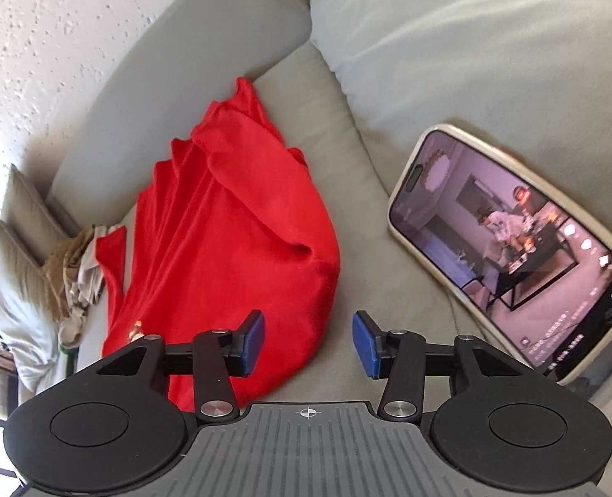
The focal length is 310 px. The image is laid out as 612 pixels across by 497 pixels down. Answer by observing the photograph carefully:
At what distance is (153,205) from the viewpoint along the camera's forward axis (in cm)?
53.4

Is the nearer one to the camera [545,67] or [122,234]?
[545,67]

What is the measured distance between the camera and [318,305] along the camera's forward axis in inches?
7.66

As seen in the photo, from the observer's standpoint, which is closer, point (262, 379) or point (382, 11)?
point (262, 379)

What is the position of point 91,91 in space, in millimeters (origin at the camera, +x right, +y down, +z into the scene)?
(-575, -419, 605)

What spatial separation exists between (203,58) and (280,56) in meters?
0.151

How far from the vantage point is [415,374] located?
0.070 metres

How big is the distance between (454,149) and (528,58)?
7.9 cm

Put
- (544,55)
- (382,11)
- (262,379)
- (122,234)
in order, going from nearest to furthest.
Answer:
(544,55)
(262,379)
(382,11)
(122,234)

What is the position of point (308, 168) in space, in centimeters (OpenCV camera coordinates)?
(0.3, -7.8, 29.6)

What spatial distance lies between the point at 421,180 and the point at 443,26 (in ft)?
0.421

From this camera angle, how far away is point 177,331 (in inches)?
12.05

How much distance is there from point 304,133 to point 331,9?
209mm

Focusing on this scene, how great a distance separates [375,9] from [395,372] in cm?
33.1

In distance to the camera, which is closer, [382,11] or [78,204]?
[382,11]

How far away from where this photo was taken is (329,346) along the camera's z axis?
0.199 metres

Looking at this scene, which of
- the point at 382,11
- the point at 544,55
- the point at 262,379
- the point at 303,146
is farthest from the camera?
the point at 303,146

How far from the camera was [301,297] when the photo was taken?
0.663 feet

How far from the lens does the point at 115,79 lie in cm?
51.9

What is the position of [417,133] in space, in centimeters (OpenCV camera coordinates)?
(7.5, -7.8, 19.2)

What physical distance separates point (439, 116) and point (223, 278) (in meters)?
0.232

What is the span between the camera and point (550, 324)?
0.112 m

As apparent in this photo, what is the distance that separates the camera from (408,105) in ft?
0.660
